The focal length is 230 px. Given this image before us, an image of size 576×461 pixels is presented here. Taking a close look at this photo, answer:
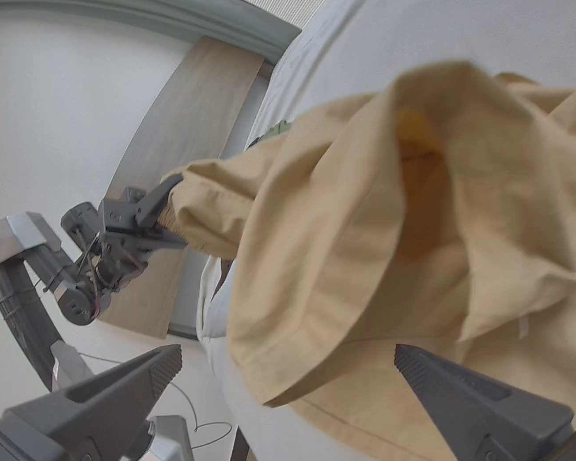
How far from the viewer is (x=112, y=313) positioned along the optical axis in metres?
0.702

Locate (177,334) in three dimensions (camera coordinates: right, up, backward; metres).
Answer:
(-0.429, -0.402, -0.791)

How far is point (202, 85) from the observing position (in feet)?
3.155

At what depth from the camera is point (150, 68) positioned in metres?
0.927

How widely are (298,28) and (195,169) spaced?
3.967 feet

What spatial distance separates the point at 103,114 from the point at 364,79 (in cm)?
113.0

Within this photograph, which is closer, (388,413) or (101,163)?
(388,413)

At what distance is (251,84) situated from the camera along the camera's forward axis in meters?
1.063

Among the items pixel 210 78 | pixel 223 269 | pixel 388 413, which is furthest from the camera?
pixel 210 78

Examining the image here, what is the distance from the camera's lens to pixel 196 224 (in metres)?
0.188

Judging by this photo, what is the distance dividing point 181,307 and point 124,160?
644 mm

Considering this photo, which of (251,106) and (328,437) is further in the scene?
(251,106)

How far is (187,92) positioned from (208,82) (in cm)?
12.0

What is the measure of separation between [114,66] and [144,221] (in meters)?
1.275

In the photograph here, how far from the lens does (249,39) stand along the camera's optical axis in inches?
39.58

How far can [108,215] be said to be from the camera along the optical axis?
0.648 ft

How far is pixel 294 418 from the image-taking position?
18.8cm

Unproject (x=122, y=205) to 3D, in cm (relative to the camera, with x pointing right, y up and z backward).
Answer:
(-18.1, 2.8, -21.6)

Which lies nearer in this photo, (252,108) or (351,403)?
(351,403)

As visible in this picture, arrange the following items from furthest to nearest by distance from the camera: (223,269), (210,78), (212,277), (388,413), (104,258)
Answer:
(210,78) → (212,277) → (223,269) → (104,258) → (388,413)

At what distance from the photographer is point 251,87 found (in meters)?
1.078

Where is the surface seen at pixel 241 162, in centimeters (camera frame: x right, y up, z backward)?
(-4.9, 7.3, -23.7)

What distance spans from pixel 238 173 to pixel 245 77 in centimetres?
113.8
